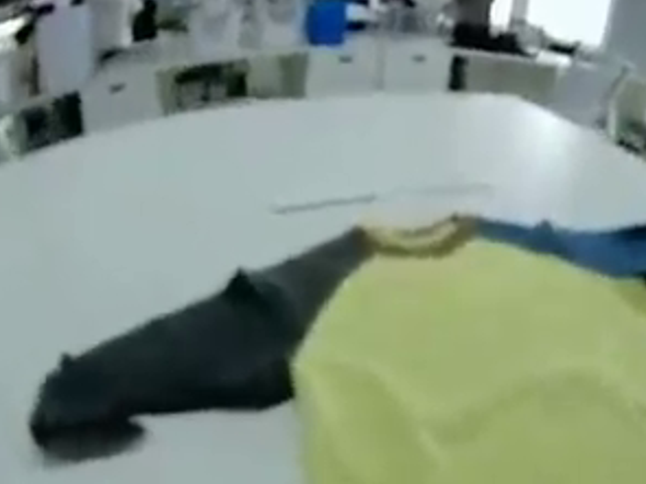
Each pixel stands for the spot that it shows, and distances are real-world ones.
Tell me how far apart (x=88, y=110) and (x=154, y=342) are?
210.0 cm

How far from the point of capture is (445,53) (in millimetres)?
2384

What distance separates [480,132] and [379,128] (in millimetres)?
189

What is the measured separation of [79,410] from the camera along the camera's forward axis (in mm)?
257

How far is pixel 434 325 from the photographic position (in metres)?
0.34

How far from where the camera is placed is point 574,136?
874 millimetres

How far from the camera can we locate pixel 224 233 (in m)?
0.50

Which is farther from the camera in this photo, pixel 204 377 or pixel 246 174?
pixel 246 174

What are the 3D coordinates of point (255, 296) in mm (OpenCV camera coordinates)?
(-57, 43, 385)

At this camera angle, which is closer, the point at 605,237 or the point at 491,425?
the point at 491,425

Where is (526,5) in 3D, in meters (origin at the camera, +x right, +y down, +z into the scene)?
(2.264, -3.104, 4.917)

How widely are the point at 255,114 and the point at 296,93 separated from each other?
1.69m

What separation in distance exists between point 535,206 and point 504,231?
107mm

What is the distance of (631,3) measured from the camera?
10.247 ft

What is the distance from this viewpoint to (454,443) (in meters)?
0.25

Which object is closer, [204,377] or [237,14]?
[204,377]

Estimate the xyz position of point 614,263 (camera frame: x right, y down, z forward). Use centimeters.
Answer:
(30.1, 1.3, 41.8)

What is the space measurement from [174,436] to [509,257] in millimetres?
340

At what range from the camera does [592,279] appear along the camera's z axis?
393 millimetres

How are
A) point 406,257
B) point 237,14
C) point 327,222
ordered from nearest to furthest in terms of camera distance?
point 406,257 < point 327,222 < point 237,14

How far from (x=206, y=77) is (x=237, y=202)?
14.133 feet

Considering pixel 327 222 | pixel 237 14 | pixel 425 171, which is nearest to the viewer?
pixel 327 222

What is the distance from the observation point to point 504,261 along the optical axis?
0.42 meters
